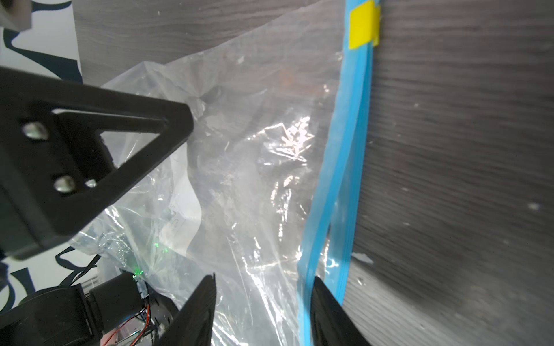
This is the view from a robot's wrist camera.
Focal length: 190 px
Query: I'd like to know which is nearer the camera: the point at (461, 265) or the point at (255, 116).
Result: point at (461, 265)
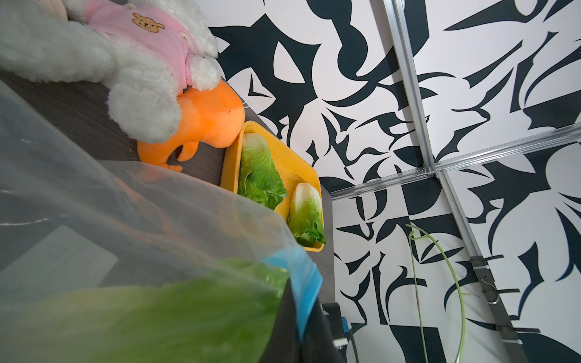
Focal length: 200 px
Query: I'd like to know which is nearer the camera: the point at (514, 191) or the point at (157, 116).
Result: point at (157, 116)
